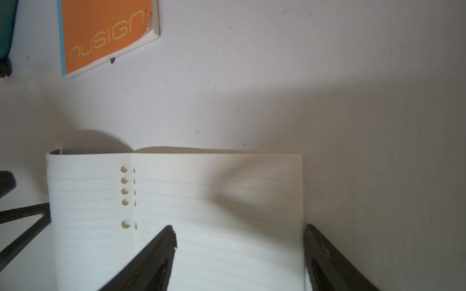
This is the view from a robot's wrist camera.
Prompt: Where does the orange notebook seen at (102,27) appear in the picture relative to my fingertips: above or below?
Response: Above

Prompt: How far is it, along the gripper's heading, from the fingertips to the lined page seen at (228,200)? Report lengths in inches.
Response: Roughly 1.0 in

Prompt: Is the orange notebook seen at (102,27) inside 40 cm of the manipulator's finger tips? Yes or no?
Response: Yes

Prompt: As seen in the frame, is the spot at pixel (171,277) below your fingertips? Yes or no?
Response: Yes

